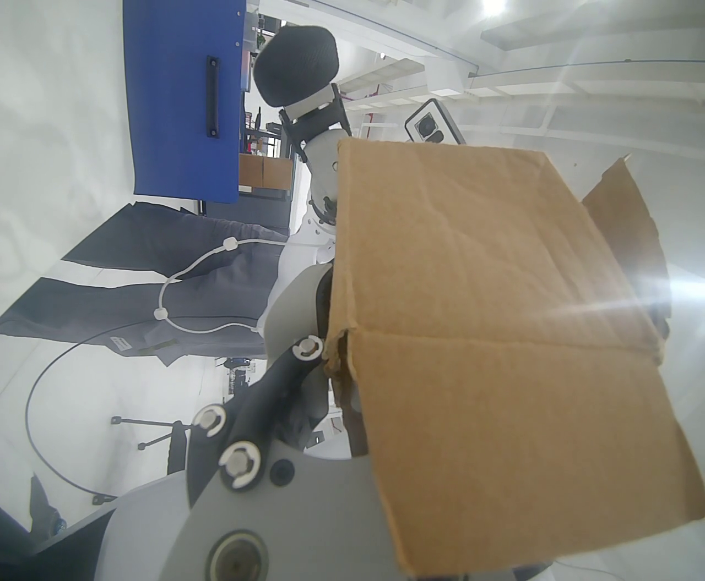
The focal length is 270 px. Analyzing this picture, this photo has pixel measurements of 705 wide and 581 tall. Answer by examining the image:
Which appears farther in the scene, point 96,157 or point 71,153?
point 96,157

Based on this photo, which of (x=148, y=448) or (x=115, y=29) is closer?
(x=115, y=29)

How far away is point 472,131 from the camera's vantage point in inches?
250.28

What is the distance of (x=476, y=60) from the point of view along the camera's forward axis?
5.88 m

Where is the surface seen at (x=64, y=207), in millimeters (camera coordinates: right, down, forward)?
(-310, -92, 272)

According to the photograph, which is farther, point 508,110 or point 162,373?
point 508,110

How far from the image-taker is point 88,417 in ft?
4.59

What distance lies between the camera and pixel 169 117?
473 millimetres

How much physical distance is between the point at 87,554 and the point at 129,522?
0.08 metres

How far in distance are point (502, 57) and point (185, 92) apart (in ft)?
26.96

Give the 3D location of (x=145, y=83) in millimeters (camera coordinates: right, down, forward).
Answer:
(-345, -362, 428)

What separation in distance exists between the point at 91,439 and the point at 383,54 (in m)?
8.53

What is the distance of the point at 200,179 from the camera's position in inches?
21.95

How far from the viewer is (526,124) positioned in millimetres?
5531

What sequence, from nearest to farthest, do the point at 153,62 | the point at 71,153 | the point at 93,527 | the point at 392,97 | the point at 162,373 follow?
the point at 71,153 < the point at 93,527 < the point at 153,62 < the point at 162,373 < the point at 392,97

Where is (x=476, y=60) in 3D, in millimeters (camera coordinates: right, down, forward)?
(3151, -5438, 5853)

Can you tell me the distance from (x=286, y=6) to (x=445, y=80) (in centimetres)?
389.7

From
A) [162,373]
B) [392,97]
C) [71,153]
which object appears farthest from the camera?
[392,97]

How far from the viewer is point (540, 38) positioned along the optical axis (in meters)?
4.60

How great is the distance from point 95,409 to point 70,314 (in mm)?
1377

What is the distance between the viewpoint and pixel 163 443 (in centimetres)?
232.5

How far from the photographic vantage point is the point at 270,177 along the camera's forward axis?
744mm

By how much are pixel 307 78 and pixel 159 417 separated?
9.938 ft
